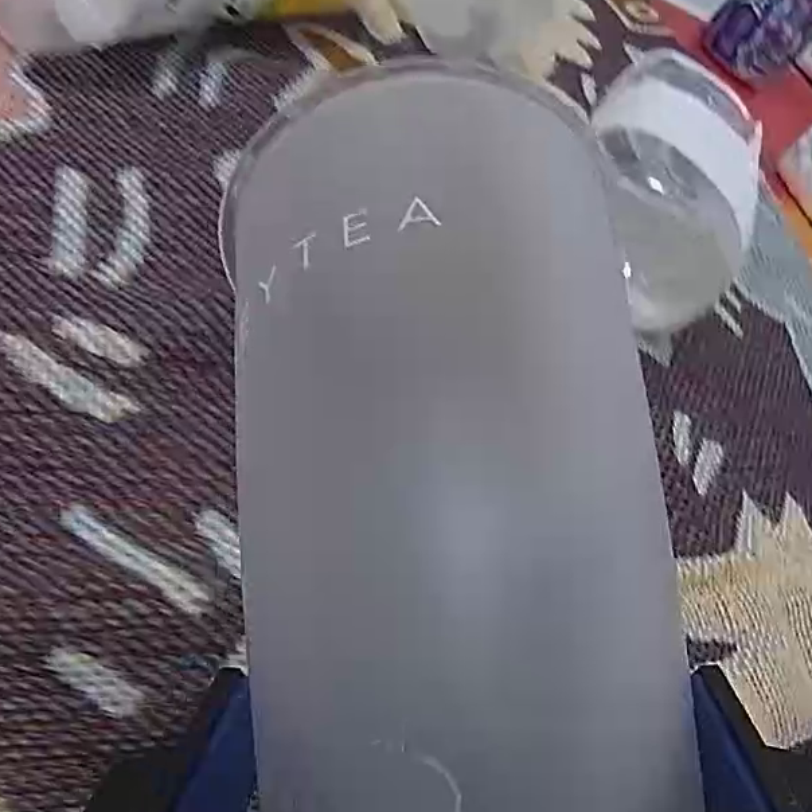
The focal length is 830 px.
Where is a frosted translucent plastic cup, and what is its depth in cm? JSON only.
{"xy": [469, 688], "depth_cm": 9.9}
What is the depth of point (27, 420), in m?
0.155
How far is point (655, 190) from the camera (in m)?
0.229
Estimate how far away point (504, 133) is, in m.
0.133
